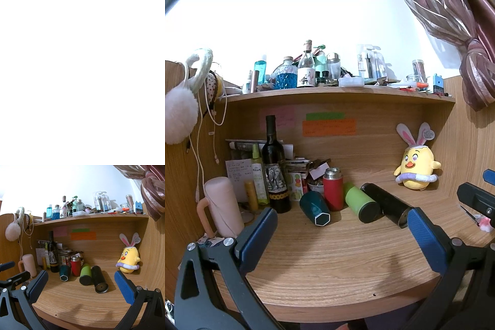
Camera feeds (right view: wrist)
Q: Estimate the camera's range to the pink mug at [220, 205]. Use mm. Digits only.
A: 284
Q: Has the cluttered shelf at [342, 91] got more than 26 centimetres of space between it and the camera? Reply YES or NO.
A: YES
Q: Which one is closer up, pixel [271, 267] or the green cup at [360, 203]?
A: pixel [271, 267]
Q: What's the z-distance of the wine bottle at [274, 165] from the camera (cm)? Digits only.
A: 41.5
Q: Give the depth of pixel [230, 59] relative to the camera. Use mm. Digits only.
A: 486
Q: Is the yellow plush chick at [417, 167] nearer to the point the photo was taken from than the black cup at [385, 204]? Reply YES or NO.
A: NO
